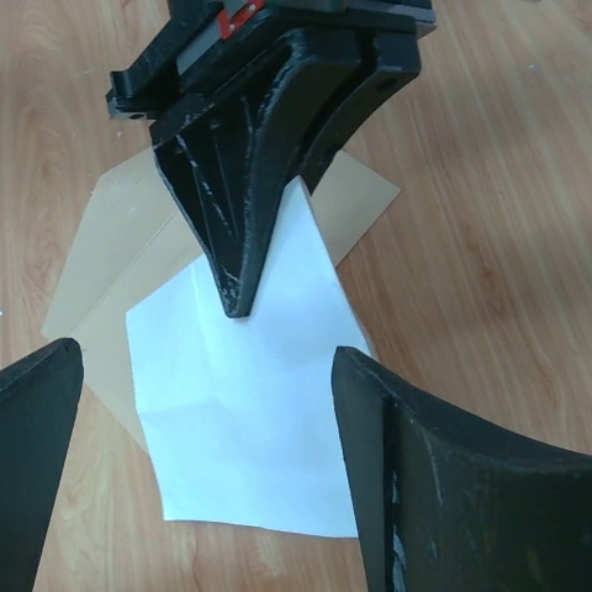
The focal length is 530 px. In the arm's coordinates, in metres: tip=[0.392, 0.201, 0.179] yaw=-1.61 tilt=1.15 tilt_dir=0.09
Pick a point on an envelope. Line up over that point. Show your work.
Envelope: at (133, 246)
Where the gripper would land: (267, 382)
Error right in the image ≈ -0.110 m
Error up in the image ≈ 0.103 m
Image right, in the arm's axes = (cos(yaw), sin(yaw)) = (cos(-1.61), sin(-1.61)) = (-0.039, -0.999)
Image up, in the arm's axes = (-sin(yaw), cos(yaw)) = (0.999, -0.039)
Move = error right · image right + error up · image up = -0.110 · (-0.039, -0.999) + 0.103 · (0.999, -0.039) = (0.107, 0.106) m
Goal = tip + move = (0.392, 0.201) + (0.107, 0.106) = (0.499, 0.307) m
Distance to move = √(0.107² + 0.106²) = 0.151 m
Lined up already (within 0.02 m)? 0.151 ≥ 0.02, so no
